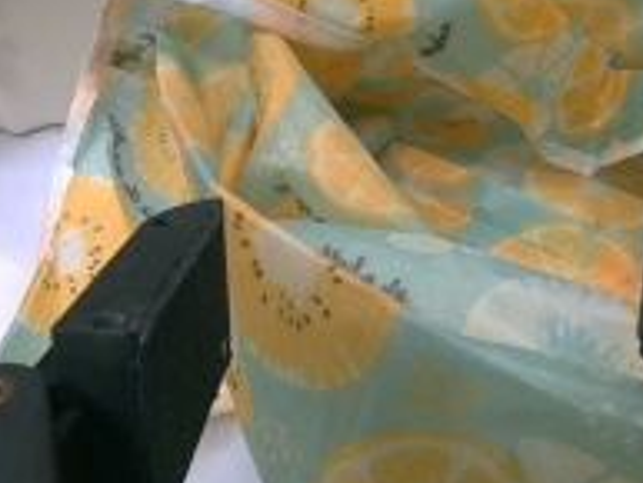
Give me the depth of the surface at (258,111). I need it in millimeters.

187 mm

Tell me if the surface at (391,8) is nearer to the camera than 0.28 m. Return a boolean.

True

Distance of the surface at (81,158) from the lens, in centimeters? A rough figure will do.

22 cm

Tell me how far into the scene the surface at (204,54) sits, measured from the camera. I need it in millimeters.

215 mm

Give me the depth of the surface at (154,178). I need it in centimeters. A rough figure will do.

23 cm

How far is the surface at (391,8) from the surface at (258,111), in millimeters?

45 mm

